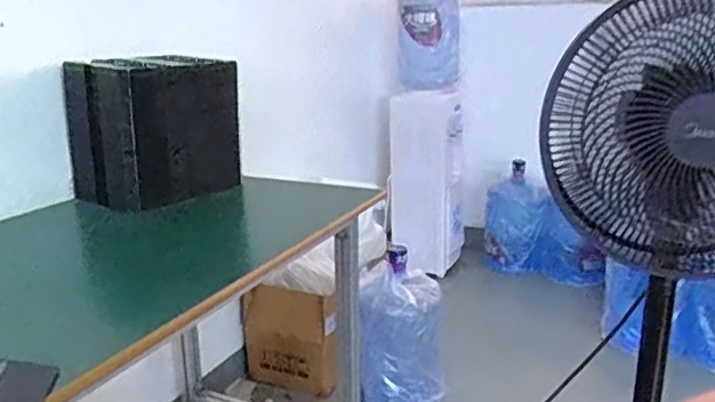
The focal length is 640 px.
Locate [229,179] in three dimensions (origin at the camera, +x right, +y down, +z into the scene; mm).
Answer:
(-281, -46, 1396)

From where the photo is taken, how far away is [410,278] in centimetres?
180.2

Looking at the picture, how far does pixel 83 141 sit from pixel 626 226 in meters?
1.029

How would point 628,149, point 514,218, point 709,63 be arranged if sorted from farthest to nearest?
1. point 514,218
2. point 628,149
3. point 709,63

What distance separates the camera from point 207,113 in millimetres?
1315

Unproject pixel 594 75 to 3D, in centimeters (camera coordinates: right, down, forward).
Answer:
(27.4, -14.4, 74.8)

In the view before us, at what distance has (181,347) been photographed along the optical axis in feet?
5.380

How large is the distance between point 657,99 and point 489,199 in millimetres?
1955

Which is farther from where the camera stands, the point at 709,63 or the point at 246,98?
the point at 246,98

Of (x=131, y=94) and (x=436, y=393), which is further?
(x=436, y=393)

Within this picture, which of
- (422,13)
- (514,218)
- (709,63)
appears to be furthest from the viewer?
(514,218)

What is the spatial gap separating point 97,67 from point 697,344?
198.2cm

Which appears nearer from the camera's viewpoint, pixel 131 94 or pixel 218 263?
pixel 131 94

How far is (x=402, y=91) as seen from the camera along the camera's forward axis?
240.9 cm

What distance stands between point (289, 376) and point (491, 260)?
1157 mm

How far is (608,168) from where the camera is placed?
32.78 inches

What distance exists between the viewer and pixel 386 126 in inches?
99.50

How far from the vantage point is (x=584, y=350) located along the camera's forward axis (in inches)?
81.21

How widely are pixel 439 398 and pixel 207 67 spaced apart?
116.0cm

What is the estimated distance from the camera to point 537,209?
2460 mm

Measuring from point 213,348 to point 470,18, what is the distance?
1326 mm

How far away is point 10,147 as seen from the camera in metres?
1.223

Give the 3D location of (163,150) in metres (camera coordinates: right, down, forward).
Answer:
(-0.388, -0.102, 1.275)
